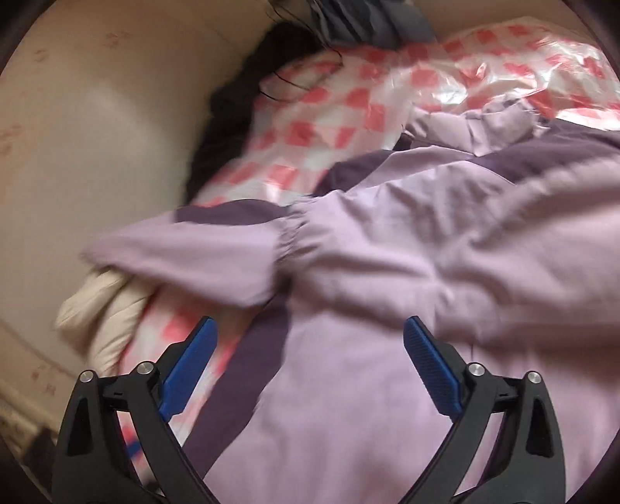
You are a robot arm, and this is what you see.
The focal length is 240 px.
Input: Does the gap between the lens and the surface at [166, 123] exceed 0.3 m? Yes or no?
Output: yes
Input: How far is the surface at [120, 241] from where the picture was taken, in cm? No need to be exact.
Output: 36
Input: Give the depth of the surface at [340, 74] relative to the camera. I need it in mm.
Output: 461
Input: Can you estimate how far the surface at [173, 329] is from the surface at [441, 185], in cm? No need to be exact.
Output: 40
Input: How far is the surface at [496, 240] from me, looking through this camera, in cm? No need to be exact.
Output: 15
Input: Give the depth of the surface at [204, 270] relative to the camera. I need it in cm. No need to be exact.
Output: 30
